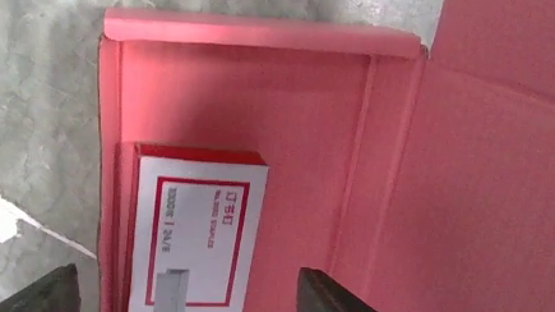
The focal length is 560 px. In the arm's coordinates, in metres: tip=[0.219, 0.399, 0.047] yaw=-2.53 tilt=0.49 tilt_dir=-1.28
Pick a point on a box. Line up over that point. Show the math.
Box: at (200, 186)
Spot straight below the gripper: (179, 250)
Error right in the image: about 0.007 m
Error up in the image: about 0.021 m
Image right, in the arm's axes = (cos(yaw), sin(yaw)) = (cos(-2.53), sin(-2.53)) = (-0.819, -0.574)
Image up, in the arm's axes = (-sin(yaw), cos(yaw)) = (0.574, -0.819)
Move = error right * image right + error up * image up = 0.007 * (-0.819, -0.574) + 0.021 * (0.574, -0.819) = (0.006, -0.021) m
Target = tip + move = (0.219, 0.399) + (0.006, -0.021) = (0.225, 0.378) m
Length of the move = sqrt(0.006^2 + (-0.021)^2) = 0.022 m
Lined up before moving (within 0.02 m)? 0.022 >= 0.02, so no
